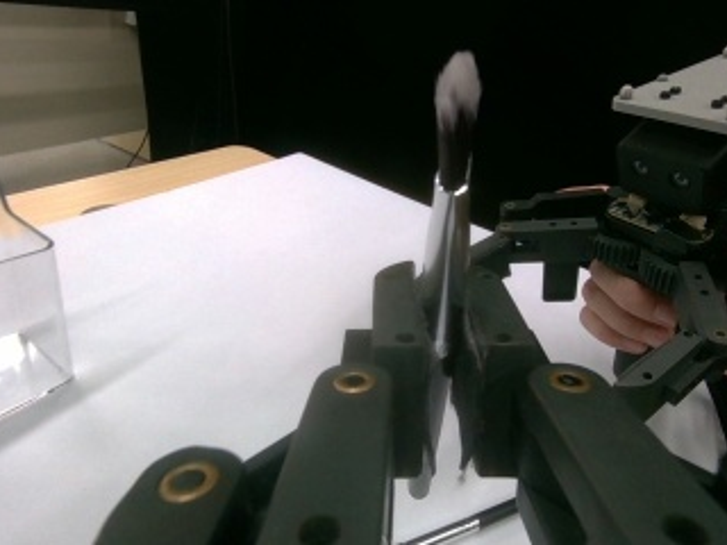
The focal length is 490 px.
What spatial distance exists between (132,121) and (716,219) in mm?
1791

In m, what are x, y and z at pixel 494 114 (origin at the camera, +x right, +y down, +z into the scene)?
(0.256, -0.309, 0.949)

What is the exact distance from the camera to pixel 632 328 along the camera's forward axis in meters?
0.245

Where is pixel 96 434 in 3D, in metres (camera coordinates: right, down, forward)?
(-0.132, 0.080, 0.248)

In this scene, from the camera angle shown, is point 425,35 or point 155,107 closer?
point 425,35

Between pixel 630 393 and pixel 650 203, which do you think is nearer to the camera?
pixel 630 393

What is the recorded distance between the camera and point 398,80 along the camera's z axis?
1056 mm

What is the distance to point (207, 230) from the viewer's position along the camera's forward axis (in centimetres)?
43.1

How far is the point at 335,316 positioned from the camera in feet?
1.191

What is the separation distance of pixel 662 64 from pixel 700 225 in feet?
2.306

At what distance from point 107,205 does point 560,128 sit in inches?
29.64

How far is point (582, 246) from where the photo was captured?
23.4 cm

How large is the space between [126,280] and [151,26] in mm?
1040

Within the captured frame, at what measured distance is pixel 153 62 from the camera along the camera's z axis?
1.204 m

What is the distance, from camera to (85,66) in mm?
1449

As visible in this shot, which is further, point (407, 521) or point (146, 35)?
point (146, 35)

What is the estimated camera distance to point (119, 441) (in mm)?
247

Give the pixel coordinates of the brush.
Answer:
(446, 228)
